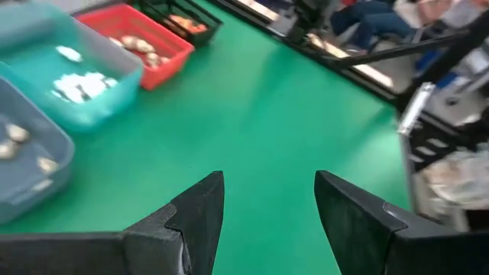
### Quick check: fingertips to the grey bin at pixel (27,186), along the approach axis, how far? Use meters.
0.095 meters

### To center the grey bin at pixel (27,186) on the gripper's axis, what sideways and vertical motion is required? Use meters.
left by 0.207 meters, down by 0.059 meters

